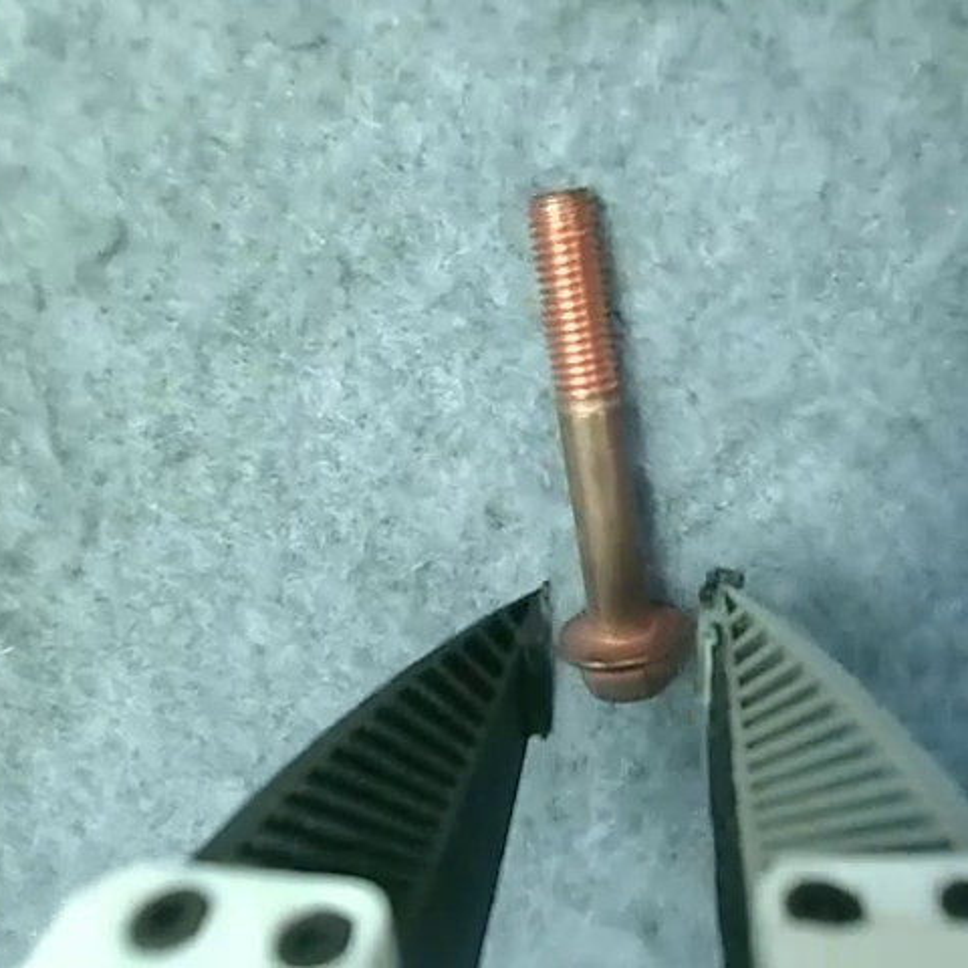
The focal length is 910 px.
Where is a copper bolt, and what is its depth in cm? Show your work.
Location: (597, 442)
Edges: (593, 193), (630, 700)
Size in pixels = √((630 - 593)² + (700 - 193)²) = 508 px
Physical size ≈ 7.4 cm
Depth = focal length · physical size / size in pixels = 910 · 7.4 / 508 = 13.3 cm
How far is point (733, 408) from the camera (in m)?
0.135
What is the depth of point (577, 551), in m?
0.145
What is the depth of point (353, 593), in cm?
15.2
